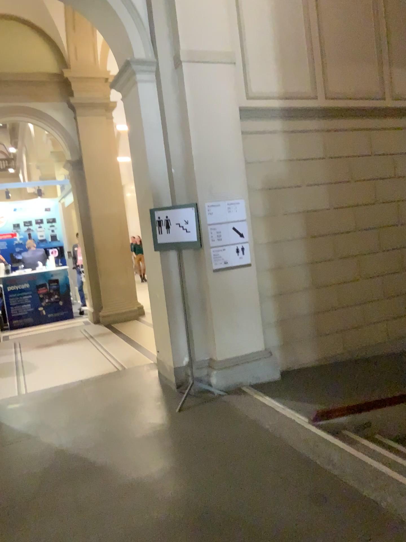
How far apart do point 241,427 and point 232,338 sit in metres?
1.10

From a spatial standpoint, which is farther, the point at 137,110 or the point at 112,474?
the point at 137,110

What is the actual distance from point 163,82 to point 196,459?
336cm

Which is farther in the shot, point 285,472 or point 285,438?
point 285,438

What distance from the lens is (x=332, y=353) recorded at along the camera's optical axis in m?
4.96

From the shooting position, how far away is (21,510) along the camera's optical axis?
2.76 metres

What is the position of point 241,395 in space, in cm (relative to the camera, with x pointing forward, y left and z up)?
(416, -34, -116)

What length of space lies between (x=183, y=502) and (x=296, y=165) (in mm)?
3522

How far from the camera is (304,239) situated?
4895 millimetres

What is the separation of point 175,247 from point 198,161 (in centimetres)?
86

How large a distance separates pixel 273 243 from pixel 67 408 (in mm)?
2646

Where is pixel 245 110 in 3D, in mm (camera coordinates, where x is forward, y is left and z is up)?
(4625, -425, 1630)

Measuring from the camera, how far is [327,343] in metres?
4.94

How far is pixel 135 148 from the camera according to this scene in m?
4.53

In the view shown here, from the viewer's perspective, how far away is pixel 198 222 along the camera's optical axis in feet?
14.0

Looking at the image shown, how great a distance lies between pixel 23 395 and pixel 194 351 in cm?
196

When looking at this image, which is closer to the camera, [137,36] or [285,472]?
[285,472]

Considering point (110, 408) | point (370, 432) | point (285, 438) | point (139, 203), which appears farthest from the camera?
point (139, 203)

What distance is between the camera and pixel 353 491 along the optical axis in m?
2.55

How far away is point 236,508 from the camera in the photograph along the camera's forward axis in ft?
8.24

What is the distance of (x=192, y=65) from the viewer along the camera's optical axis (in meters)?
4.20

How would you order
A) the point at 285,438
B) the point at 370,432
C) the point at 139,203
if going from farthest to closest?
the point at 139,203 → the point at 370,432 → the point at 285,438

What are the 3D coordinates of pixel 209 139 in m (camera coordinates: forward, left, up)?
(4.31, -0.05, 1.24)
